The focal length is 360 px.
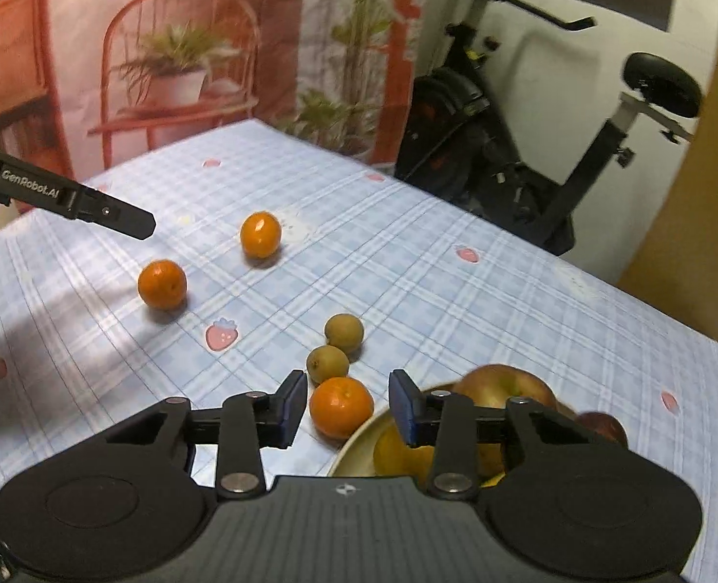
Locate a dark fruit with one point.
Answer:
[602, 427]

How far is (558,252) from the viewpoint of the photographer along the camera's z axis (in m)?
0.929

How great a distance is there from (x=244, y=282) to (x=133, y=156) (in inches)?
30.41

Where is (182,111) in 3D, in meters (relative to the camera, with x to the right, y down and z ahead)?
(-0.448, -0.462, 0.770)

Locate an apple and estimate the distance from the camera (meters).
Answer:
[504,386], 0.173 meters

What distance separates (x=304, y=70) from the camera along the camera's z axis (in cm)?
85.9

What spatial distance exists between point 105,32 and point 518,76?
1307mm

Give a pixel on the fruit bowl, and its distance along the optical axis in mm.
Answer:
(363, 435), 180 mm

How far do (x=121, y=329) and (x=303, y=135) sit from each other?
0.906m

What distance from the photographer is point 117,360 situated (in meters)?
0.213

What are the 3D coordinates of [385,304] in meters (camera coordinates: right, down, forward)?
(0.021, 0.010, 0.291)

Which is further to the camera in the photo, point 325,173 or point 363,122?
point 363,122

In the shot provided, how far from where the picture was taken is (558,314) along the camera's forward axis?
31.1 cm

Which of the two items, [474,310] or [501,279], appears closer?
[474,310]

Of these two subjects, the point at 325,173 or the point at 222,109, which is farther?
the point at 222,109

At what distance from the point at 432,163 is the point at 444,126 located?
0.506 ft

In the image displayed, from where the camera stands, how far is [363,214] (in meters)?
0.389

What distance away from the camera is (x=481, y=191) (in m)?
1.088

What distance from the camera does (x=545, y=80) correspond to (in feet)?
3.234

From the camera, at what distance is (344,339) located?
23.8 cm
